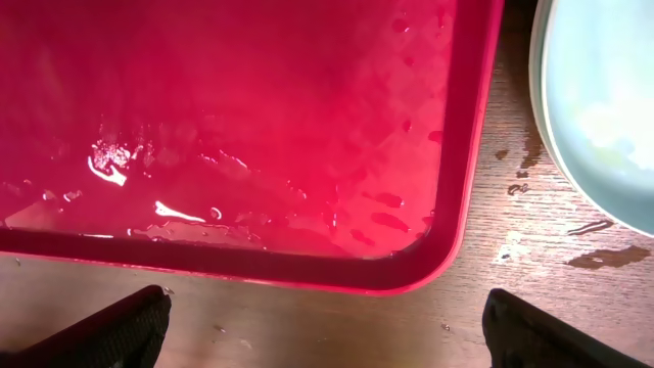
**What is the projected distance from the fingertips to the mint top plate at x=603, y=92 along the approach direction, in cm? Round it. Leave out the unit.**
6

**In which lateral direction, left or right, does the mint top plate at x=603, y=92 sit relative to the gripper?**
right

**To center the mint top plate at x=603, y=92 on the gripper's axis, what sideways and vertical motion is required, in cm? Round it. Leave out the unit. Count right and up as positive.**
(11, 5)

